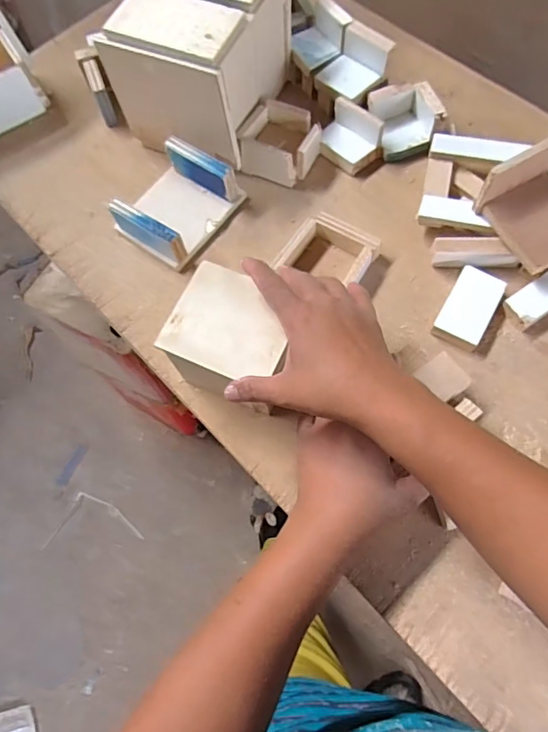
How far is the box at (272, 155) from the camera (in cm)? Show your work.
Edge pixels: (279, 100), (279, 185)
True span ≈ 9.5 cm
Span in pixels = 185 - 100 = 85 px
Focal length ≈ 500 px
Distance from the camera = focal length · true span / span in pixels = 500 · 9.5 / 85 = 55.9 cm
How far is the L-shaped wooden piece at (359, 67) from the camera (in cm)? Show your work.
Edge pixels: (379, 33), (326, 113)
True span ≈ 10.9 cm
Span in pixels = √((379 - 326)² + (113 - 33)²) = 96 px
Distance from the camera = focal length · true span / span in pixels = 500 · 10.9 / 96 = 56.8 cm
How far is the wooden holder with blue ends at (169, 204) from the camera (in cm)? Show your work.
Edge pixels: (215, 157), (137, 245)
True span ≈ 12.8 cm
Span in pixels = √((215 - 137)² + (245 - 157)²) = 118 px
Distance from the camera = focal length · true span / span in pixels = 500 · 12.8 / 118 = 54.2 cm
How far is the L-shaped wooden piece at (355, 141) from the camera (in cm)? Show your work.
Edge pixels: (326, 126), (380, 156)
True span ≈ 6.9 cm
Span in pixels = √((380 - 326)² + (156 - 126)²) = 62 px
Distance from the camera = focal length · true span / span in pixels = 500 · 6.9 / 62 = 55.6 cm
